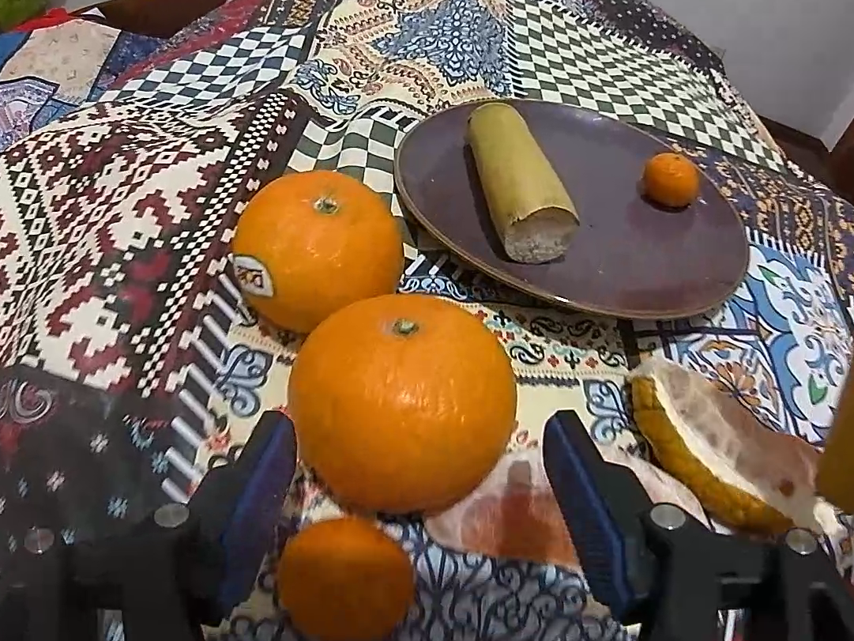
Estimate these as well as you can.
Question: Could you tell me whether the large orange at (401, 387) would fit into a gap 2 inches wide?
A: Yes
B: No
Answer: B

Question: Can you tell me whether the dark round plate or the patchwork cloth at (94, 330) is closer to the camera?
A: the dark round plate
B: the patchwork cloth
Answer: B

